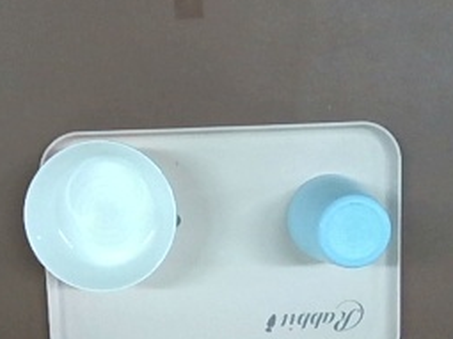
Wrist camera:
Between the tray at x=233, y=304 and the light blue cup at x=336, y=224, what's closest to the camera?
light blue cup
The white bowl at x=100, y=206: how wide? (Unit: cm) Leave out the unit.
11.8
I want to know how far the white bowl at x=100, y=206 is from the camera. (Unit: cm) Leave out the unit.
57.3
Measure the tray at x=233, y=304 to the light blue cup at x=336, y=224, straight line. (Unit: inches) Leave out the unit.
5.4
